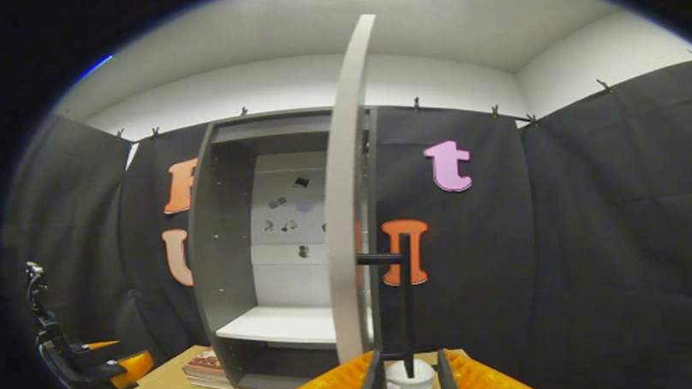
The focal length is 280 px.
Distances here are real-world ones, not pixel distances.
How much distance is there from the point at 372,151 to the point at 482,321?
2.363 ft

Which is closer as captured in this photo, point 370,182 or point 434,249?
point 370,182

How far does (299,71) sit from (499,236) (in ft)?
4.892

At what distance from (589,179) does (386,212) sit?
2.290 ft

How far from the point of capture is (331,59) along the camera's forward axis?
5.112 ft

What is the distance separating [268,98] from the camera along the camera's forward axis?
4.777 feet

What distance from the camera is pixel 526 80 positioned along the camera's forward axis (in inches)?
56.51

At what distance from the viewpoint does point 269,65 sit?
1557 millimetres

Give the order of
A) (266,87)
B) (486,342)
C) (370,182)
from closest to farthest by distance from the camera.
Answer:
(370,182) < (486,342) < (266,87)

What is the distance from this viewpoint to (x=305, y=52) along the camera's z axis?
5.117 ft

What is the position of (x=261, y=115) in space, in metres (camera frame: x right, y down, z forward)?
(-0.205, -0.216, 0.608)

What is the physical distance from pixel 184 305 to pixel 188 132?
832 millimetres

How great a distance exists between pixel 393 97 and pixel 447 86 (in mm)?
399

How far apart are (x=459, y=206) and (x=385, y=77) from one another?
1037mm

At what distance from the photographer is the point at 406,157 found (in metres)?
0.902

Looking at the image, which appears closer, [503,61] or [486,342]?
[486,342]

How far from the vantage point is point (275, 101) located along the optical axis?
1.448m

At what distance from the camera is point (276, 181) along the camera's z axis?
887mm

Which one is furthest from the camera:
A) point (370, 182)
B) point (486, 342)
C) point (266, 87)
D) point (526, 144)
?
point (266, 87)

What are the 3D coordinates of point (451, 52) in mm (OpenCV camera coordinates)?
(613, -1125, 1531)

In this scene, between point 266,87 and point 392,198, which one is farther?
point 266,87

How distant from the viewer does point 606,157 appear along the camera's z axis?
57.4 centimetres

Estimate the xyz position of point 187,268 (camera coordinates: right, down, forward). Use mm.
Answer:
(-678, 293, 969)
